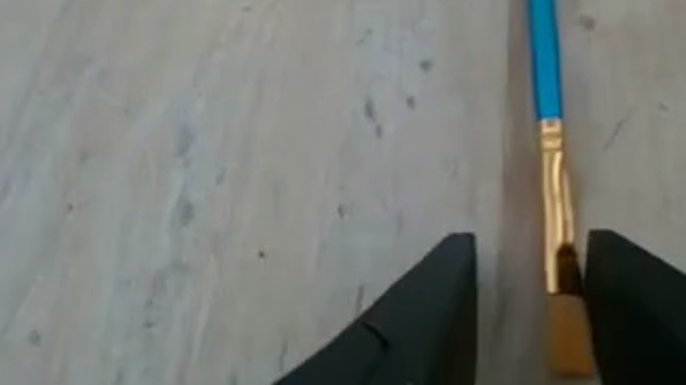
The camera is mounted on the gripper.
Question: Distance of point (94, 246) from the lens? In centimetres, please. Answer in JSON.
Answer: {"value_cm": 12.8}

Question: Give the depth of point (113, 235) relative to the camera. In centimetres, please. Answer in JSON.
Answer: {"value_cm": 12.8}

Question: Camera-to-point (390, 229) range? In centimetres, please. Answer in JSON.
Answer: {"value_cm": 11.8}

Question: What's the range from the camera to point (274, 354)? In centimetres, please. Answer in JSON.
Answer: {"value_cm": 11.4}

